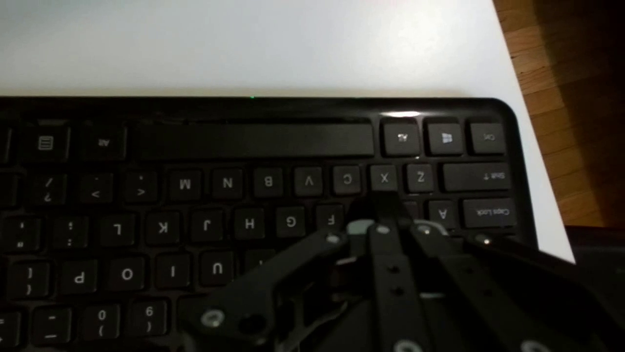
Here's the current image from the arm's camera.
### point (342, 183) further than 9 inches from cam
no

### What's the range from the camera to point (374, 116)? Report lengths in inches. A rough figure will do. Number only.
7

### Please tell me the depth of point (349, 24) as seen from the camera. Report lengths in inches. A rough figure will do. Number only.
8

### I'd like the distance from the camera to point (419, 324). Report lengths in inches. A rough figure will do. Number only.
3

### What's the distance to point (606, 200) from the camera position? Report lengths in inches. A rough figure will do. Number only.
40

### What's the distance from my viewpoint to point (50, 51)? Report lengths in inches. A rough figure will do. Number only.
7

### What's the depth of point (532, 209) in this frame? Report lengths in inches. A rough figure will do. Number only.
7

